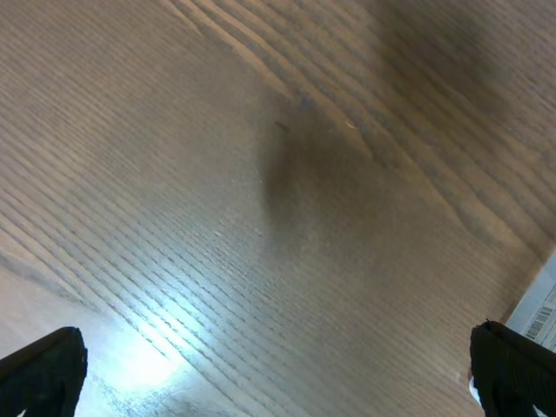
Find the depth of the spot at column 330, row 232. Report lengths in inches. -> 9.6 in
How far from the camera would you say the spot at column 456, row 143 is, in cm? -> 24.6 cm
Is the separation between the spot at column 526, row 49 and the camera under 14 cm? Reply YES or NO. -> NO
